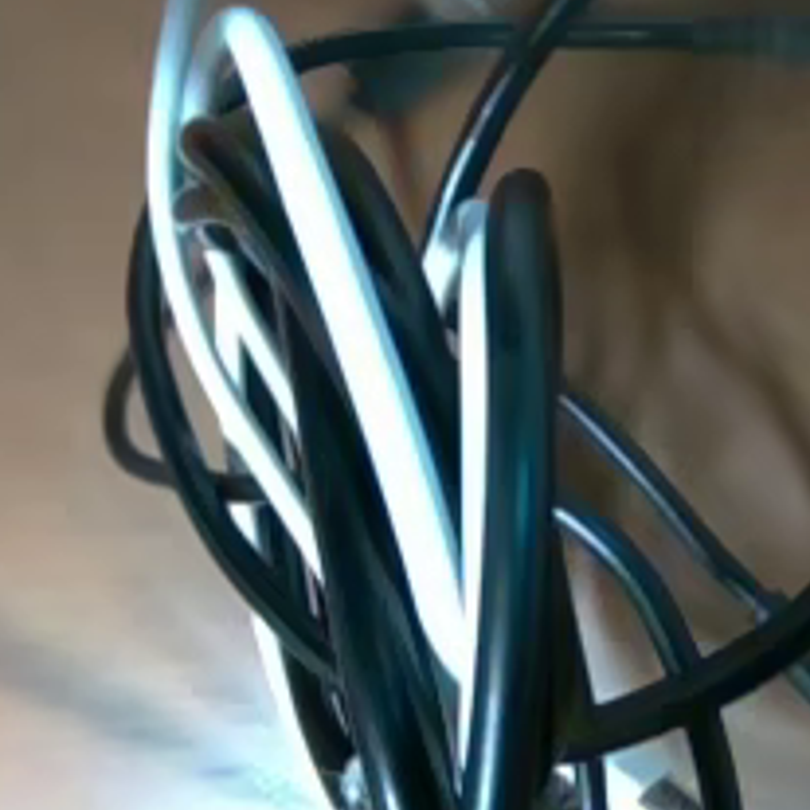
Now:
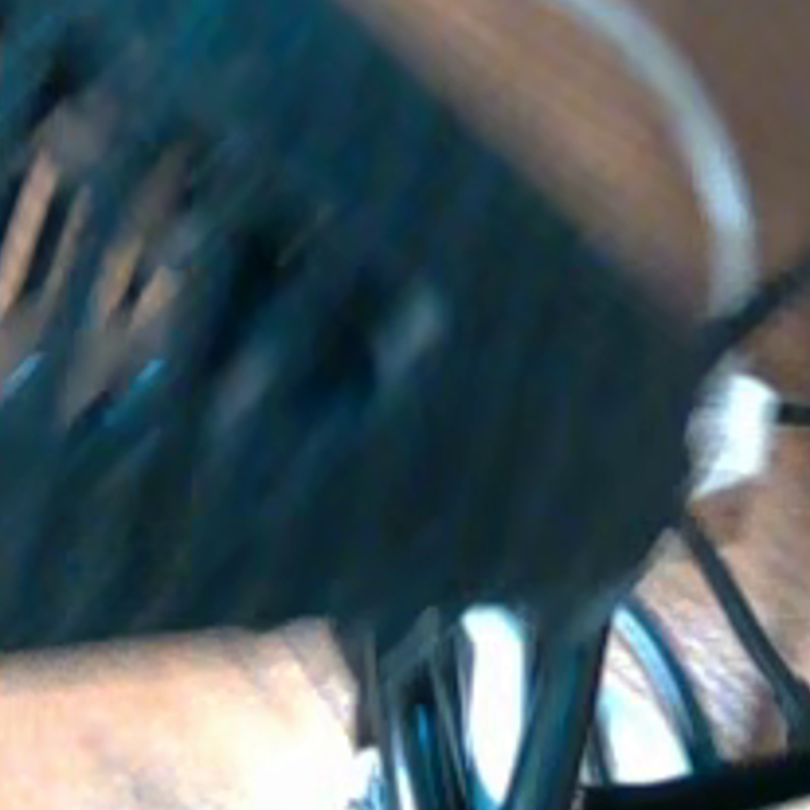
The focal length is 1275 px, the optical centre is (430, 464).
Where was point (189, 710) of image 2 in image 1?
out of view
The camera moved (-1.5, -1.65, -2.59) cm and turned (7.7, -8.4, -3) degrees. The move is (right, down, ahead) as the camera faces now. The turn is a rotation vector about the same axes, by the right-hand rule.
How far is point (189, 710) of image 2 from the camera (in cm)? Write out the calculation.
Match in image 1: out of view, so can't triangulate
Depth by eye ≈ 26.7 cm
